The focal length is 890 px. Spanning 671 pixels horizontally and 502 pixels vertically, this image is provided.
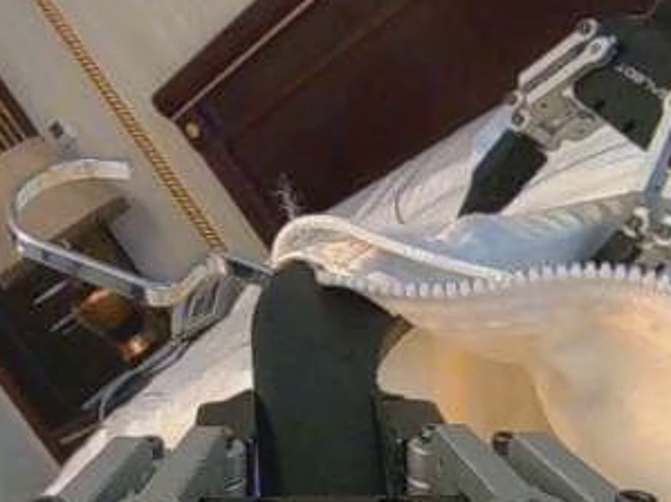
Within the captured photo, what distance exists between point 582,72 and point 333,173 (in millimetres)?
1850

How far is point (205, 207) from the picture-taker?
2.539 meters

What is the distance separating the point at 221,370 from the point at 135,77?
1429mm

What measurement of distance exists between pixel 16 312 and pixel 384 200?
230.1 cm

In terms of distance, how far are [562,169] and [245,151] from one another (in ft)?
4.726

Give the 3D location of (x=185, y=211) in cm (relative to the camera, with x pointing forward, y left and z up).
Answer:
(257.7, 44.4, 11.7)

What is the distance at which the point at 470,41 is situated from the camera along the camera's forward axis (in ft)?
6.154

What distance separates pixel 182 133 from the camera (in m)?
2.332

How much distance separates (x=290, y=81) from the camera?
6.996 ft

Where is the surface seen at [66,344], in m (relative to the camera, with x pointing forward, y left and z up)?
(3.557, 1.102, -0.380)

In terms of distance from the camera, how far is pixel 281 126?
220.5 cm

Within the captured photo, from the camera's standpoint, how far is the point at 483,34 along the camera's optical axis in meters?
1.858

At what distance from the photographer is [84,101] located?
258.4 cm

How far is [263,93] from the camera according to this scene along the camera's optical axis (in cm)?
218.2

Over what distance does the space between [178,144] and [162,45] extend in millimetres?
288

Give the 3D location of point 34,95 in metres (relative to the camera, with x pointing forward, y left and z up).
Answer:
(2.675, 0.937, 0.487)

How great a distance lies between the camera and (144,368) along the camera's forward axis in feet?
7.808

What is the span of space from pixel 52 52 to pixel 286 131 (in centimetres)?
84.8
